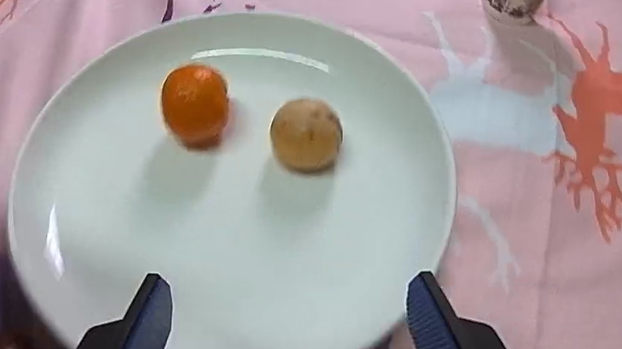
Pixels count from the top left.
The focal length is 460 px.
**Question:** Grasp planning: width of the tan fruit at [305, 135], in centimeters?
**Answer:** 4 centimetres or so.

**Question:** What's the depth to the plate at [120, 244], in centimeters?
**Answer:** Roughly 24 centimetres from the viewpoint.

